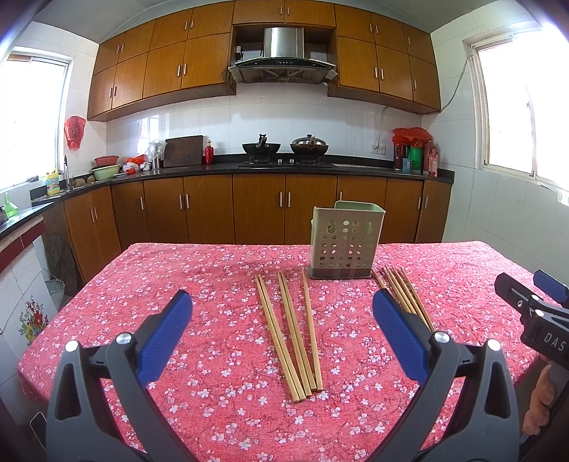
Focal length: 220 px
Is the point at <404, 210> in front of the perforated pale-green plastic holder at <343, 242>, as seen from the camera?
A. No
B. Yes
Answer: A
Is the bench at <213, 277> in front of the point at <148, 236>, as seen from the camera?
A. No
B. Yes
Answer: B
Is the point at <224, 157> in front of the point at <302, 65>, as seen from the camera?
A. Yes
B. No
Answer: B
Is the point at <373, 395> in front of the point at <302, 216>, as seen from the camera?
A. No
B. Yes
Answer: B
